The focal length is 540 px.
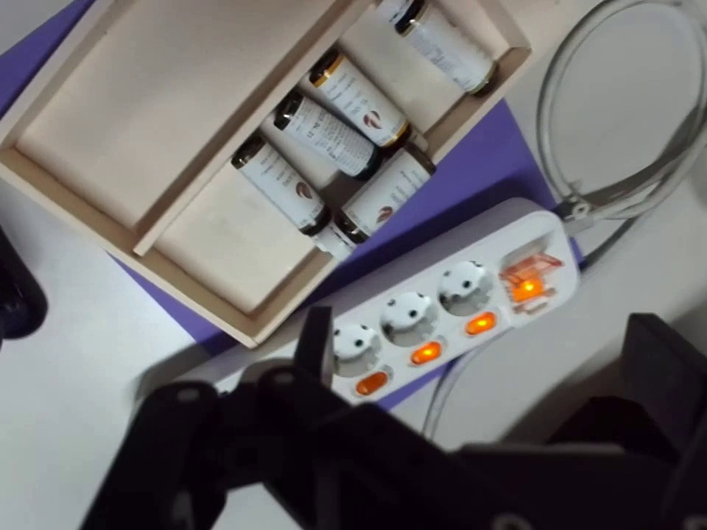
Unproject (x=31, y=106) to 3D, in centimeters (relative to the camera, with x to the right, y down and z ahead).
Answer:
(-16.2, -8.0, 28.1)

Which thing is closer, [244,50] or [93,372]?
[244,50]

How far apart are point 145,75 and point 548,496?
11.70 inches

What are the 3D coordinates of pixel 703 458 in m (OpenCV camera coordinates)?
(0.056, 0.031, 0.083)

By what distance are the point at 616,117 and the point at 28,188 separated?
362mm

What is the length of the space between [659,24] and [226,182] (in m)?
0.298

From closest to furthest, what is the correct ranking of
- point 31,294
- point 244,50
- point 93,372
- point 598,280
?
point 244,50
point 31,294
point 93,372
point 598,280

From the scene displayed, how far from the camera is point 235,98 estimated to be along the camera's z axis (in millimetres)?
315

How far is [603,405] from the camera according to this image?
0.447 m

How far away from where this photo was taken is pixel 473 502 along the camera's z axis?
7.2 cm

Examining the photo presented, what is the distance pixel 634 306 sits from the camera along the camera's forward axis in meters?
0.427

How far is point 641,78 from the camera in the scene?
1.172ft

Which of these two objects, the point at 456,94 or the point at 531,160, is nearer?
the point at 456,94

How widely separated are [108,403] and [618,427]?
15.26 inches

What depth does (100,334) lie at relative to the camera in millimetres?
352

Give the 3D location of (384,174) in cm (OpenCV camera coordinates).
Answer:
(1.8, -5.2, 30.9)

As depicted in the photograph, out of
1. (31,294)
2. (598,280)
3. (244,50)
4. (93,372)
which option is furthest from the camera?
(598,280)

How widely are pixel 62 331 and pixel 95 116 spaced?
0.447 ft

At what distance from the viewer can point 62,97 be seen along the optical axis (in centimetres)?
29.8

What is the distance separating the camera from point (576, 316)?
41.9 centimetres

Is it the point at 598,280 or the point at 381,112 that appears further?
the point at 598,280

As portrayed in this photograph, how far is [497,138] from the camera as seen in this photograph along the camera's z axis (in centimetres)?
35.3

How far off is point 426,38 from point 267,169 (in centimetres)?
11.6
